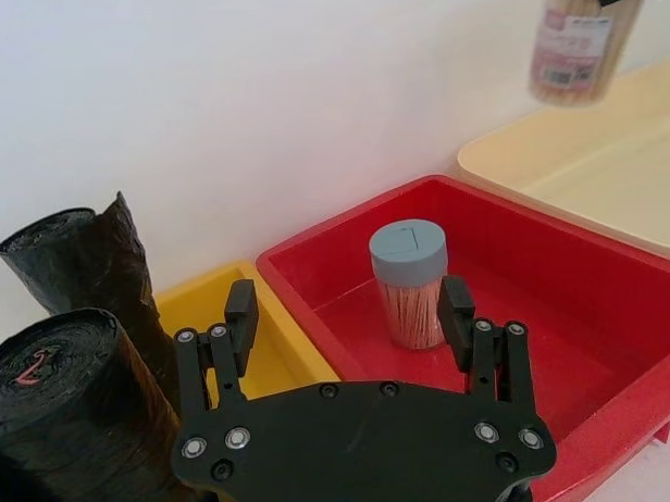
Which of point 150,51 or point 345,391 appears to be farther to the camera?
point 150,51

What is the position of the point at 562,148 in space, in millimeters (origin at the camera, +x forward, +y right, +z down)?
(464, 249, -112)

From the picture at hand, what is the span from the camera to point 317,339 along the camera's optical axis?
0.250 m

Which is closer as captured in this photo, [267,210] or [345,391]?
[345,391]

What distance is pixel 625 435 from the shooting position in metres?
0.163

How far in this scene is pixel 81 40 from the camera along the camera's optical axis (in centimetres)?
25.6

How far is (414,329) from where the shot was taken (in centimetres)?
31.3

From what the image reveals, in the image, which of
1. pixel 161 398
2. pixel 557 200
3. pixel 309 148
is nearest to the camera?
pixel 161 398

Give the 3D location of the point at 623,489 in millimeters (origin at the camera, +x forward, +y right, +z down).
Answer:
(216, 147, 122)

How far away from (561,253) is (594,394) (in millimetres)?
94

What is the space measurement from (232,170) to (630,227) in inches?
13.57

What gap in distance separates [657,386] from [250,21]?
31.2 centimetres

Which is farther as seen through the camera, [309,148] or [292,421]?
[309,148]

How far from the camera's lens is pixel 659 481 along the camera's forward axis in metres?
0.215

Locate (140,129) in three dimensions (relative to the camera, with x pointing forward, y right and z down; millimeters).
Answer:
(289, -132, -82)

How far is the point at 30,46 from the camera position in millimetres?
247

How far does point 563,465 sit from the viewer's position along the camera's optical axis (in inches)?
6.33

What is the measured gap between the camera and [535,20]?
15.67 inches

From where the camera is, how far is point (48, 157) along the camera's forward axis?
0.888 ft

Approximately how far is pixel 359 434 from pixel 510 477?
0.035 m

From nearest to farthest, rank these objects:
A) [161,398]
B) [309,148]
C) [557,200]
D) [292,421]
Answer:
[292,421]
[161,398]
[309,148]
[557,200]

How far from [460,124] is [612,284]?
0.205 metres

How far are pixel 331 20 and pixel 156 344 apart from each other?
260 mm
